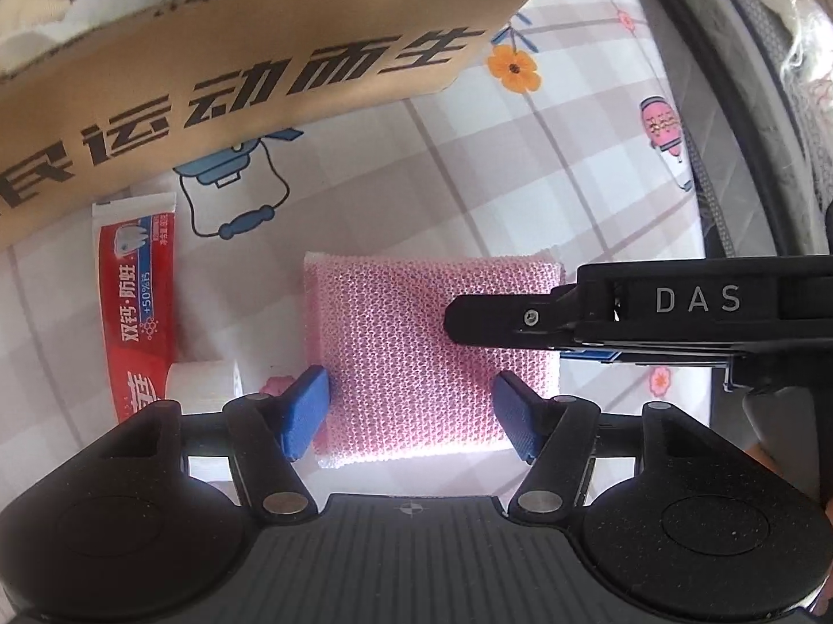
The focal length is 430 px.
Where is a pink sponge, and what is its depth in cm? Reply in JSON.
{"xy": [410, 392], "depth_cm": 14.6}
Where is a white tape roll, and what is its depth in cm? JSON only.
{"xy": [203, 387], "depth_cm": 14.6}
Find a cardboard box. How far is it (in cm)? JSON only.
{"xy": [228, 63], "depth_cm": 11.2}
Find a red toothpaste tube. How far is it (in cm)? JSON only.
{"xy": [132, 232], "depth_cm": 15.8}
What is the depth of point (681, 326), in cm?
9.3
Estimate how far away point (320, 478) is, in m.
0.177
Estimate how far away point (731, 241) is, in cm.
51.9
